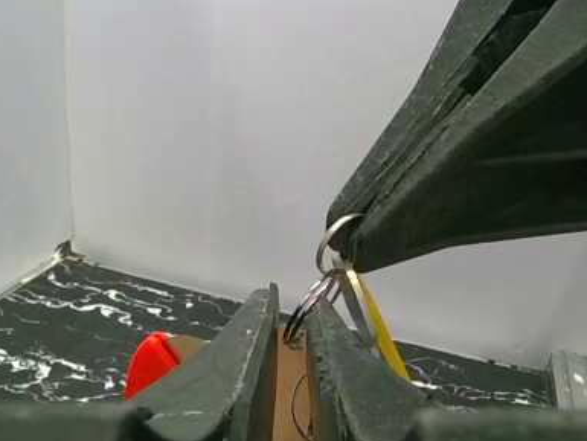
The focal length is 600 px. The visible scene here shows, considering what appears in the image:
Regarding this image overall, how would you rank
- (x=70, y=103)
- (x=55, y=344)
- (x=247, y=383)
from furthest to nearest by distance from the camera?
1. (x=70, y=103)
2. (x=55, y=344)
3. (x=247, y=383)

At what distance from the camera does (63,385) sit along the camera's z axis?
0.649 metres

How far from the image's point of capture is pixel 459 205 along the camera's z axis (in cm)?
14.8

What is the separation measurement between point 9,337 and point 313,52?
511 millimetres

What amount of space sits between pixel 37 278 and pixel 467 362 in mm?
605

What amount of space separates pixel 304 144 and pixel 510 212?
64.8 cm

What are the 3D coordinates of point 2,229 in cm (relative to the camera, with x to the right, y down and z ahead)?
(-40.2, 1.3, 82.4)

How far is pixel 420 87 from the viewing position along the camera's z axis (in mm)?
147

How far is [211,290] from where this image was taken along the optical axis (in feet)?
3.021

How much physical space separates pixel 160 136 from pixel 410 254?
755mm

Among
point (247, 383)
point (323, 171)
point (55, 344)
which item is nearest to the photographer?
point (247, 383)

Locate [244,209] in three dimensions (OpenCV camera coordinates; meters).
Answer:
(-0.070, -0.015, 0.857)

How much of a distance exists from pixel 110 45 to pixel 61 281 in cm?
34.0

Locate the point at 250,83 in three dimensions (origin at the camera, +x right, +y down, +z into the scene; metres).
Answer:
(-0.056, -0.180, 0.793)

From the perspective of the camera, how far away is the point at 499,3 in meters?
0.142

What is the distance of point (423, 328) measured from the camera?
2.751ft

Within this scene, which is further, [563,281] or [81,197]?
[81,197]

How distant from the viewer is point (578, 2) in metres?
0.130

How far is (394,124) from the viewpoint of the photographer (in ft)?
0.481

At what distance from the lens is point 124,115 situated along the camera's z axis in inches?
34.16

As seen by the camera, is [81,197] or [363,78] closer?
[363,78]

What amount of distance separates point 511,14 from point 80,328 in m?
0.710

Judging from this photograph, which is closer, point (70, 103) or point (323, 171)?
point (323, 171)
